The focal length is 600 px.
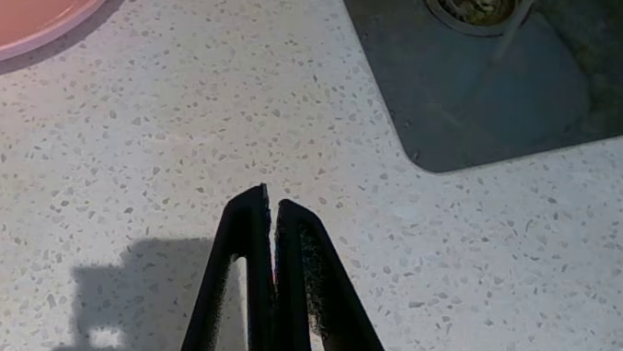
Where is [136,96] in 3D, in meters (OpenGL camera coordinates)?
(-0.091, 0.041, -0.309)

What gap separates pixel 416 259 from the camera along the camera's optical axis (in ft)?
0.964

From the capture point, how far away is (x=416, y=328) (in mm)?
278

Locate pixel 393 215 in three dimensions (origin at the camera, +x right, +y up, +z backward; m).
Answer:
(0.038, -0.020, -0.303)

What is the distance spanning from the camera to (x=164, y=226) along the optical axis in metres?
0.278

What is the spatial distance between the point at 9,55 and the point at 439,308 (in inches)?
9.48

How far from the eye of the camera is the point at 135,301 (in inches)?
10.21

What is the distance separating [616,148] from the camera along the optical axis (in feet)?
1.140

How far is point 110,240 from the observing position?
270 millimetres

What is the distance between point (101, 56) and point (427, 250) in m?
0.195

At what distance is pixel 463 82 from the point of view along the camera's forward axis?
0.639 meters

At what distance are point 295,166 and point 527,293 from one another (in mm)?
124

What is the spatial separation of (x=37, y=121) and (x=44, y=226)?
0.058 metres

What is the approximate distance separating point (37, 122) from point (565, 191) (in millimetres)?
268

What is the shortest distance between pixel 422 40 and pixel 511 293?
16.34 inches

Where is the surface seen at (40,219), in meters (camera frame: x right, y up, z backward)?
(-0.128, -0.020, -0.268)

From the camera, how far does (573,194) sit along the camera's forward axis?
0.327 metres

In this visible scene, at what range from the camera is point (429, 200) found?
1.017ft
